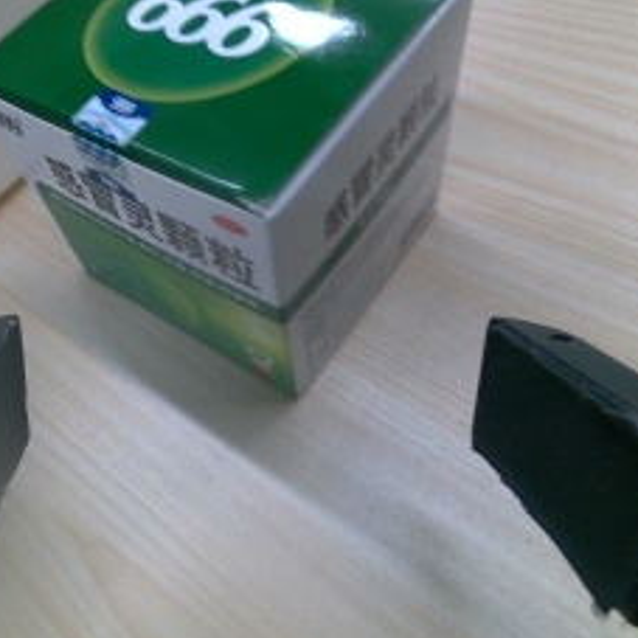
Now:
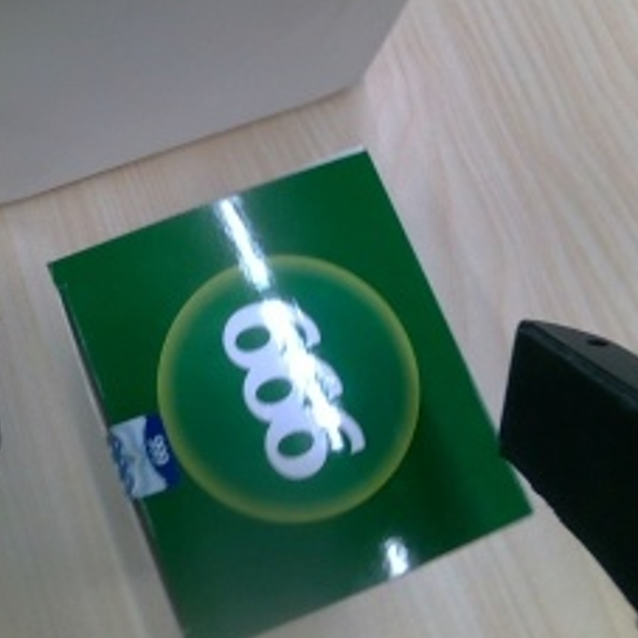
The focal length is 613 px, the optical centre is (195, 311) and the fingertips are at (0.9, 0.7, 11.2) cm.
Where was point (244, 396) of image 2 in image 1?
[171, 39]
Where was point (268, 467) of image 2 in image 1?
[226, 58]
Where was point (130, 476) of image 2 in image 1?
[110, 135]
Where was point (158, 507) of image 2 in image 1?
[149, 134]
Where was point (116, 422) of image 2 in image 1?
[75, 112]
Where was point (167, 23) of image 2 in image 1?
out of view
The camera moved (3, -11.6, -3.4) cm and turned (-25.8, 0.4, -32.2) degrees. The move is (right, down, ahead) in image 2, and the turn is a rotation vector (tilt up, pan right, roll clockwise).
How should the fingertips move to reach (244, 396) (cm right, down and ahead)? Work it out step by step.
Same point in image 1: (171, 39)
Lens distortion: small
Corrected for the turn = (171, 39) rotated by (25.8, -0.4, 32.2) degrees = (461, -347)
Disparity in y = -347 - 396 = -743 px
Pixels from centre = -347 - 311 = -658 px
Depth = (focal length * move down - pixels from centre * move ahead) / disparity = (613 * (-11.6) - (-658) * (-3.4)) / (-743) = (-7110.8 - 2237.2) / (-743) = -9348 / (-743) = 12.6 cm
Right of the camera = (x - centre x) * depth / focal length = (244 - 195) * 12.6 / 613 = 1.0 cm
Down from the camera = (y - centre y) * depth / focal length = (396 - 311) * 12.6 / 613 = 1.7 cm
Offset = (right, down, depth) - fingertips = (1.0, 1.7, 12.6) - (0.9, 0.7, 11.2) = (0.1, 1.0, 1.4) cm
Between the fingers? maybe
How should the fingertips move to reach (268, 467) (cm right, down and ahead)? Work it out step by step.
Same point in image 1: (226, 58)
Lens distortion: small
Corrected for the turn = (226, 58) rotated by (25.8, -0.4, 32.2) degrees = (502, -268)
Disparity in y = -268 - 467 = -735 px
Pixels from centre = -268 - 311 = -579 px
Depth = (focal length * move down - pixels from centre * move ahead) / disparity = (613 * (-11.6) - (-579) * (-3.4)) / (-735) = (-7110.8 - 1968.6) / (-735) = -9079.4 / (-735) = 12.4 cm
Right of the camera = (x - centre x) * depth / focal length = (268 - 195) * 12.4 / 613 = 1.5 cm
Down from the camera = (y - centre y) * depth / focal length = (467 - 311) * 12.4 / 613 = 3.2 cm
Offset = (right, down, depth) - fingertips = (1.5, 3.2, 12.4) - (0.9, 0.7, 11.2) = (0.6, 2.5, 1.2) cm
Between the fingers? no
